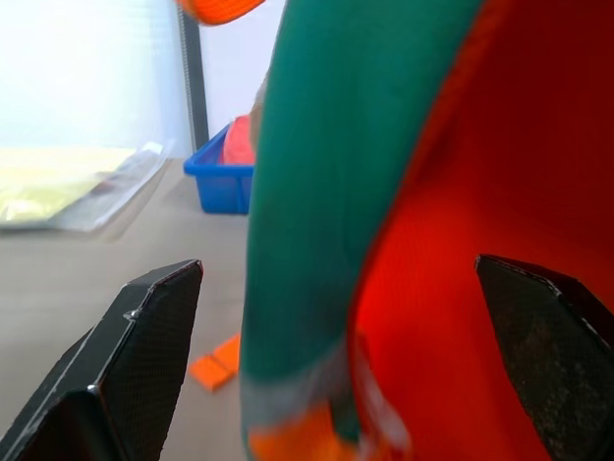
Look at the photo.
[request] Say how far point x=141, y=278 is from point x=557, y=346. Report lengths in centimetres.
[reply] 8.1 centimeters
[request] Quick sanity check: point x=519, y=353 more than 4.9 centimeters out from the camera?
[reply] yep
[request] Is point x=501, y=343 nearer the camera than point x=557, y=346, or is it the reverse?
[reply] point x=557, y=346
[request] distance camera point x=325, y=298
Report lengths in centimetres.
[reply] 9.4 centimeters
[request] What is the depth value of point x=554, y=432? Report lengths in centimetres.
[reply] 7.3 centimeters
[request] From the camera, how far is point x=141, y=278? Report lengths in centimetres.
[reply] 8.1 centimeters
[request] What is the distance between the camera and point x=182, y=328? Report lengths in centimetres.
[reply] 8.6 centimeters
